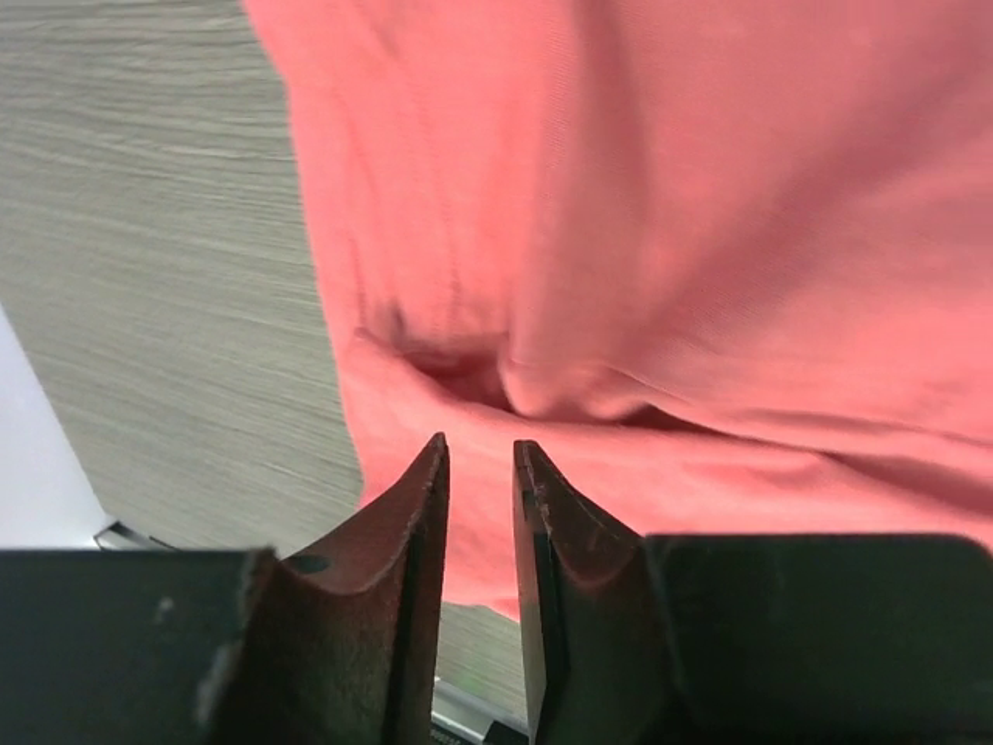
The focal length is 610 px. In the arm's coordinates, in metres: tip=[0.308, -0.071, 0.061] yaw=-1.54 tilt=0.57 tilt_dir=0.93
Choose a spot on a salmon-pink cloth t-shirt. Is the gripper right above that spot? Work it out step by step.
Salmon-pink cloth t-shirt: pixel (667, 241)
Spot straight below the gripper: (530, 395)
Error right in the picture ≈ 0.029 m
Error up in the picture ≈ 0.045 m
Picture right, in the arm's axes = (cos(yaw), sin(yaw)) = (cos(-1.54), sin(-1.54)) = (0.031, -1.000)
Picture up, in the arm's axes = (-sin(yaw), cos(yaw)) = (1.000, 0.031)
Move = error right · picture right + error up · picture up = 0.029 · (0.031, -1.000) + 0.045 · (1.000, 0.031) = (0.046, -0.028) m
Goal = tip + move = (0.308, -0.071) + (0.046, -0.028) = (0.354, -0.099) m
Distance to move = √(0.046² + (-0.028)²) = 0.054 m
Lined up (within 0.02 m)? 0.054 ≥ 0.02, so no
